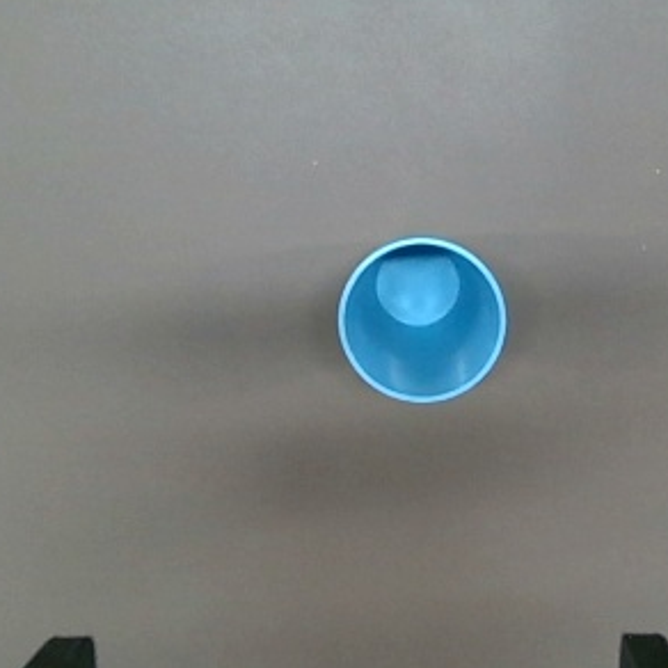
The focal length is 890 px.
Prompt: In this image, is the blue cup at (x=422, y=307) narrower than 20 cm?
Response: yep

